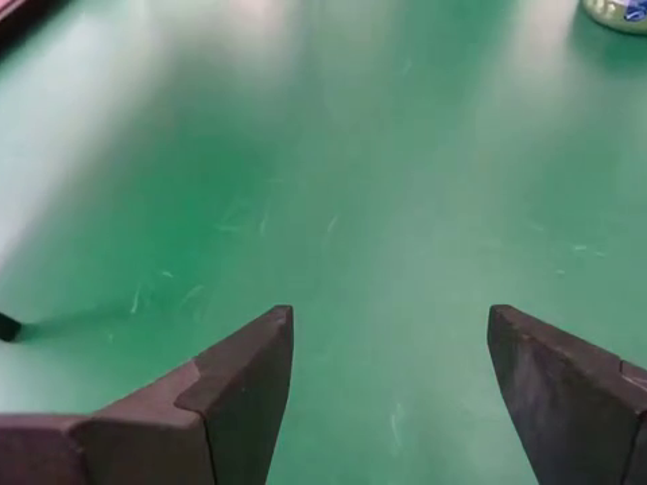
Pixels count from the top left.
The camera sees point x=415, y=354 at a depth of 19.6 cm.
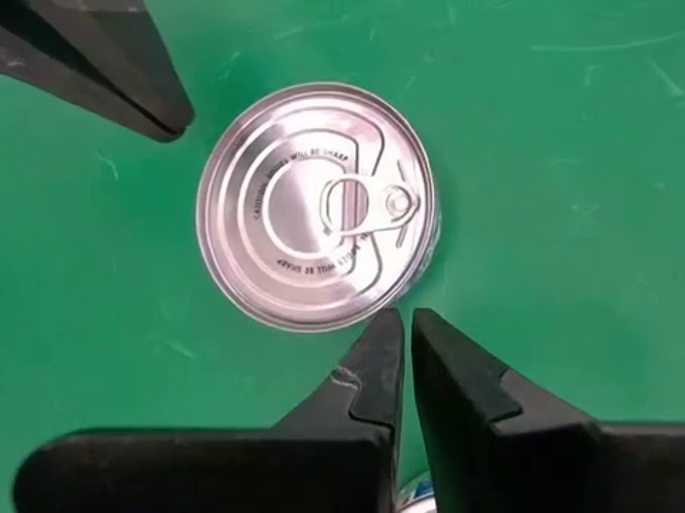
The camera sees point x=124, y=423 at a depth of 21.3 cm.
